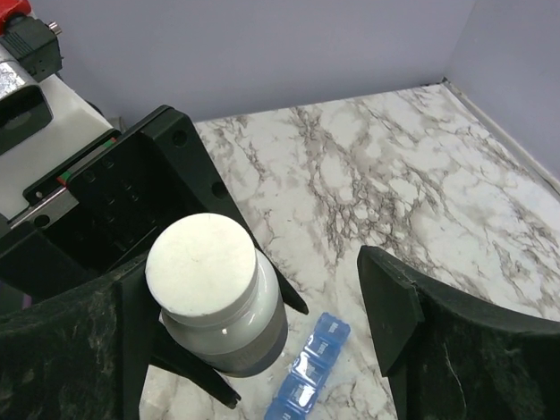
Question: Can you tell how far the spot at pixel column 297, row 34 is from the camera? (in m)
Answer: about 0.657 meters

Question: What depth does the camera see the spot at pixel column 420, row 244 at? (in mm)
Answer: about 533 millimeters

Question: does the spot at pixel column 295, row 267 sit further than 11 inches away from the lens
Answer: yes

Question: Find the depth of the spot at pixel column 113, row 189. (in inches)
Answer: about 6.4 inches

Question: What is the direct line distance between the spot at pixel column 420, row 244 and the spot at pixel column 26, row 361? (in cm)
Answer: about 53.7 centimeters

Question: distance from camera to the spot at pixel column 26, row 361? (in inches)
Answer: about 2.5 inches

